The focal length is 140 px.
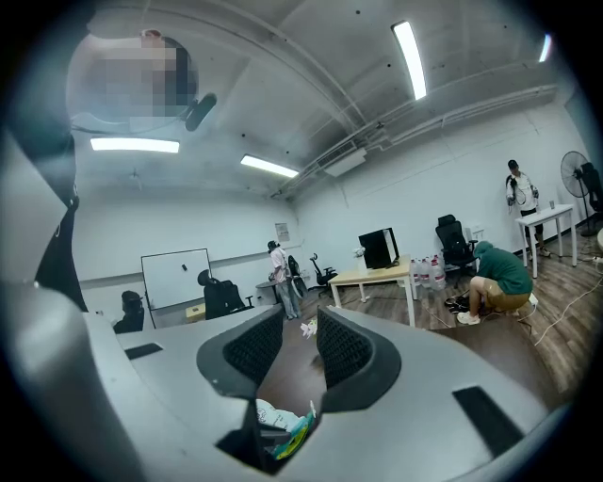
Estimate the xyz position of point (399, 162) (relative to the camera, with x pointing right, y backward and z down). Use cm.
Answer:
(217.5, -251.2, -165.1)

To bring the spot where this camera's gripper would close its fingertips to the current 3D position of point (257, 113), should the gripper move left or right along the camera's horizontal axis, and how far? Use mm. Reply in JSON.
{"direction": "left", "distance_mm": 701}

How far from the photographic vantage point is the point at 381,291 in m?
2.674

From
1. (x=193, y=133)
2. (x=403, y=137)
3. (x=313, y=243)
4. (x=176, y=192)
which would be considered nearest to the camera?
(x=193, y=133)

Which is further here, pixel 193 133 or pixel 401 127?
pixel 401 127

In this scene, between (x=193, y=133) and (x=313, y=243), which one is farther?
(x=313, y=243)

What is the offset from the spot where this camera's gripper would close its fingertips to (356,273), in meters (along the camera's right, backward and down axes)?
(0.782, -1.742, 0.438)

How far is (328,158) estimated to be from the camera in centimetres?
284.8

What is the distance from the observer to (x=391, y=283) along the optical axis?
9.292ft

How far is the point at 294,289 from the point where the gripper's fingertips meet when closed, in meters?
2.687

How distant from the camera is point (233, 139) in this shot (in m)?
2.202

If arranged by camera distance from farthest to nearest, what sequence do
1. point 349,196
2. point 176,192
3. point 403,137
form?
point 349,196, point 176,192, point 403,137

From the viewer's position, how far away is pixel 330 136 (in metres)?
2.811

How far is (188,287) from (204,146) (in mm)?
2628

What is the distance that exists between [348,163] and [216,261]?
11.994 feet

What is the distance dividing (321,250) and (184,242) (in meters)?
3.498

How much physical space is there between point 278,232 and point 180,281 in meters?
2.767

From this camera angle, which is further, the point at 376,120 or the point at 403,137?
the point at 403,137

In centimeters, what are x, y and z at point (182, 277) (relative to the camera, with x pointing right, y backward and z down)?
(-214.9, -210.5, 72.0)

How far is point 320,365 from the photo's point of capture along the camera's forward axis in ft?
1.454

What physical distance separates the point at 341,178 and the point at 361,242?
2381mm

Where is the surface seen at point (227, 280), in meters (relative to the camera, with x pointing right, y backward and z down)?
(-1.614, -2.888, 0.939)

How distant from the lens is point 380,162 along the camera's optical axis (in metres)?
2.817

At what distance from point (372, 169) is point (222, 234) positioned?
12.514 feet

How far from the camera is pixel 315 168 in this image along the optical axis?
10.836 feet

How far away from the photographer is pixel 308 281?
4.475 metres

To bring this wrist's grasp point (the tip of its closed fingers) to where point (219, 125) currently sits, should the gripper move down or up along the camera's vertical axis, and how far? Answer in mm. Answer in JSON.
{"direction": "up", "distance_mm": 1931}
